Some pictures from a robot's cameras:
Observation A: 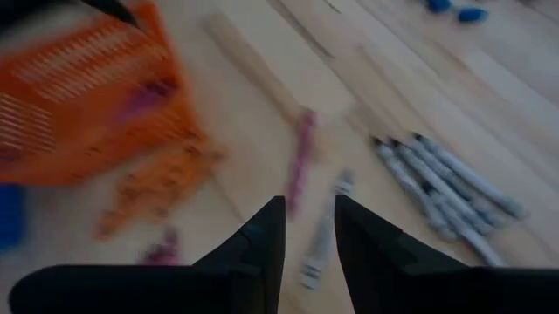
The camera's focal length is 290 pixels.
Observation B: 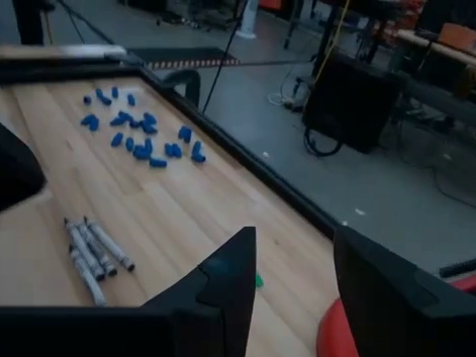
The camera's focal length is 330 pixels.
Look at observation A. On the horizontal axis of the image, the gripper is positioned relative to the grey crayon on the left.
